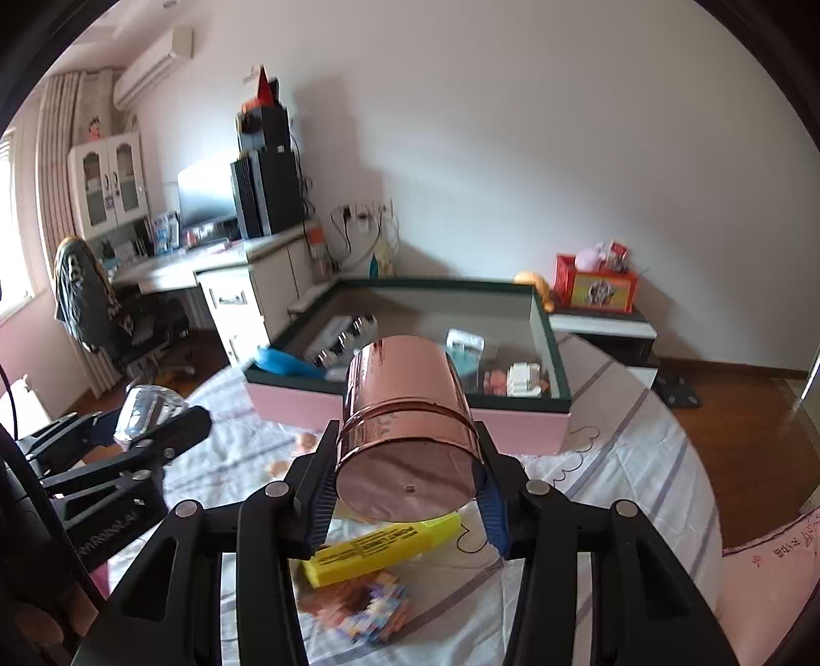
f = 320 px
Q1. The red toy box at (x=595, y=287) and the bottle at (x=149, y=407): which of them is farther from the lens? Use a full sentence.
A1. Ranking the red toy box at (x=595, y=287) and the bottle at (x=149, y=407) by depth, the farther comes out as the red toy box.

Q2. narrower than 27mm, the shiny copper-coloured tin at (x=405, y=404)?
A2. no

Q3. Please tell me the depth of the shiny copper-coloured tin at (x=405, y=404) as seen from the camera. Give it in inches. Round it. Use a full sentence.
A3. The camera is separated from the shiny copper-coloured tin at (x=405, y=404) by 4in.

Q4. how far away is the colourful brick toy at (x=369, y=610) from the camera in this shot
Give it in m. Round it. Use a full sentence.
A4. From the viewpoint of this photo, the colourful brick toy at (x=369, y=610) is 0.13m away.

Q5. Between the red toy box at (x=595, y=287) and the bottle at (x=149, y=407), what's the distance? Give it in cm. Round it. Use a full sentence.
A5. The estimated distance from the bottle at (x=149, y=407) to the red toy box at (x=595, y=287) is 132cm.

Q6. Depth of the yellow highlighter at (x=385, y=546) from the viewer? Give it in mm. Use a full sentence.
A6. The z-distance from the camera to the yellow highlighter at (x=385, y=546) is 155mm.

